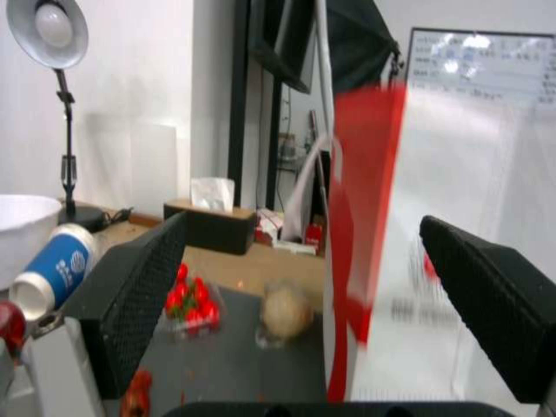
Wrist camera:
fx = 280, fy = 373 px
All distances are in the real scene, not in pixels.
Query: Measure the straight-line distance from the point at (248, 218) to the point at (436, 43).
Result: 87.7 inches.
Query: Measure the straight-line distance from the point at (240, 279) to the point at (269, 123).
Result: 33.2 inches.
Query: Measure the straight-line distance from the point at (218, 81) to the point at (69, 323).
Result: 37.1 inches.
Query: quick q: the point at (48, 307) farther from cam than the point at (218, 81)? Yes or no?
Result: No.
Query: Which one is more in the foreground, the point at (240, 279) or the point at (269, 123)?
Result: The point at (240, 279).
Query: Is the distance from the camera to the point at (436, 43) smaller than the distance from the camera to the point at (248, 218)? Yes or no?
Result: No.
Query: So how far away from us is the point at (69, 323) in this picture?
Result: 2.6 inches.
